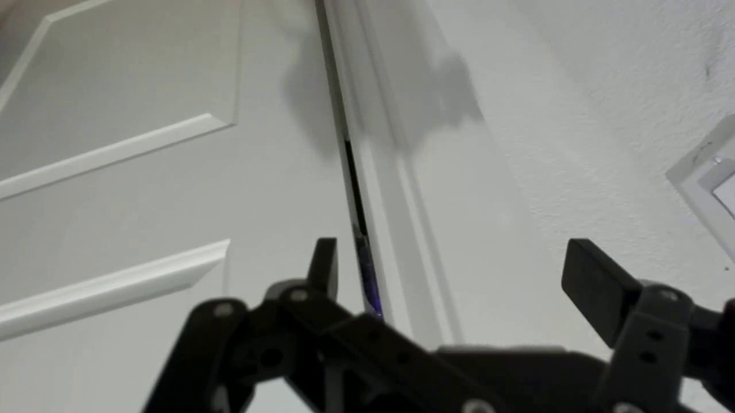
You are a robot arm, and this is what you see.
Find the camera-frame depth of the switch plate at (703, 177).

Approximately 32 cm.

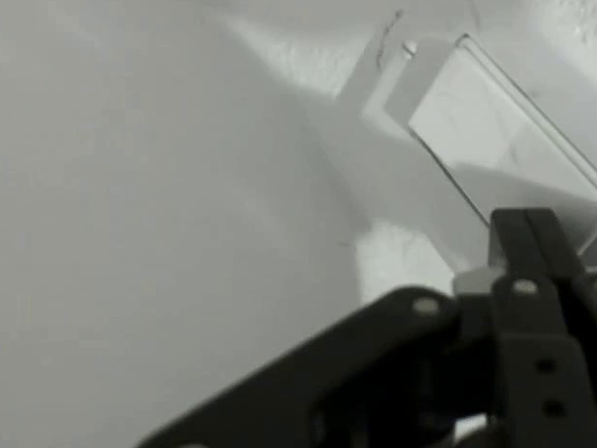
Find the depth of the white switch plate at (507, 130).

Approximately 18 cm.

